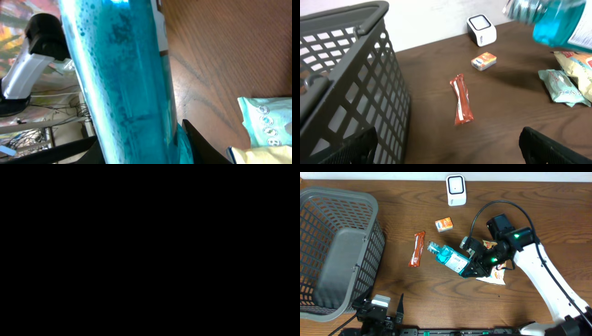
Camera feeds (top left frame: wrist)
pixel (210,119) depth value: 257 millimeters
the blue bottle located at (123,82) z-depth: 55 millimeters
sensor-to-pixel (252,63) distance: 227 millimeters
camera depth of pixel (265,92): 217 millimeters
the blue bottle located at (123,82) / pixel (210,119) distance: 245 millimeters
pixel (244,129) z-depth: 228 millimeters
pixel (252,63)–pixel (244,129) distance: 103 millimeters
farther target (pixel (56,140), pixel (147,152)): Pixel (56,140)
